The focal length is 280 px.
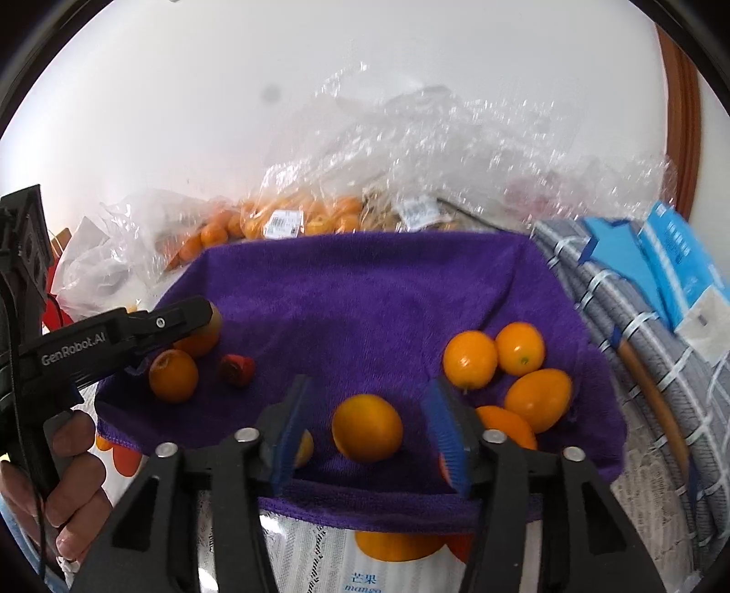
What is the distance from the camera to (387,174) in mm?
306

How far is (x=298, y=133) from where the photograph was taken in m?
0.324

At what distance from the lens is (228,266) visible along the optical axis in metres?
0.259

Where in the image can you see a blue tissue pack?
(680, 273)

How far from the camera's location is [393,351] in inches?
7.08

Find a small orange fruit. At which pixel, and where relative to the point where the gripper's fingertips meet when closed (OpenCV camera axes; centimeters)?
[367, 434], offset (-0.2, 1.6, -1.8)

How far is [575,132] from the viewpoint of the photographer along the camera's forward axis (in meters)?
0.263

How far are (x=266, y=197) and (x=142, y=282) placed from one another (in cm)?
21.7

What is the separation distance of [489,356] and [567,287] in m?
0.105

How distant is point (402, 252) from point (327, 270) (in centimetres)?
6.9

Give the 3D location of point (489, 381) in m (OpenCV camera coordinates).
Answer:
(0.068, 0.041, 0.147)

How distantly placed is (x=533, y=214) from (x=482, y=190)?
6.2 centimetres

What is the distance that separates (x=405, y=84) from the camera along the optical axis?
0.903ft

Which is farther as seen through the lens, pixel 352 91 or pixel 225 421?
pixel 352 91

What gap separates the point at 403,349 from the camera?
0.180 meters

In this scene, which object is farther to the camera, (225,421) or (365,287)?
(365,287)

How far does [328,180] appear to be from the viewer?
32.2 cm

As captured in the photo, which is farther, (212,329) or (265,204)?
(265,204)

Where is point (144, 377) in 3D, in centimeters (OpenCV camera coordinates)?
(-17.2, 5.1, 15.8)
